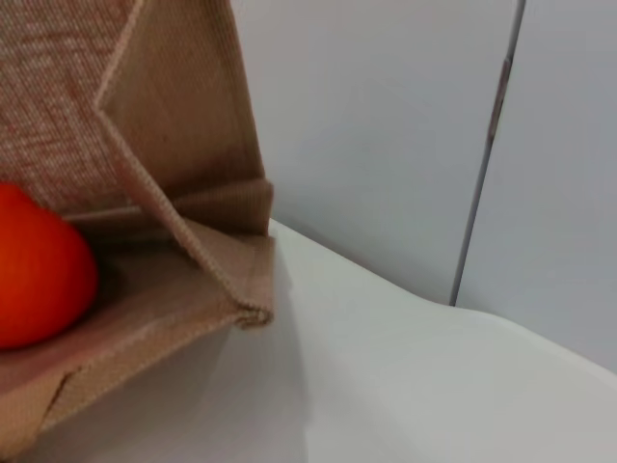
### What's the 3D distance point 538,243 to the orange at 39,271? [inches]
about 10.6 in

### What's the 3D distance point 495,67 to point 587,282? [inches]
about 5.1 in

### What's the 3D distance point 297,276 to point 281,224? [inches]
about 3.3 in

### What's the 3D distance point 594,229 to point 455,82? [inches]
about 4.6 in

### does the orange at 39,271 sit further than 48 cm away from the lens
no

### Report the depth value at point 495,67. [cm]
about 33.1 cm

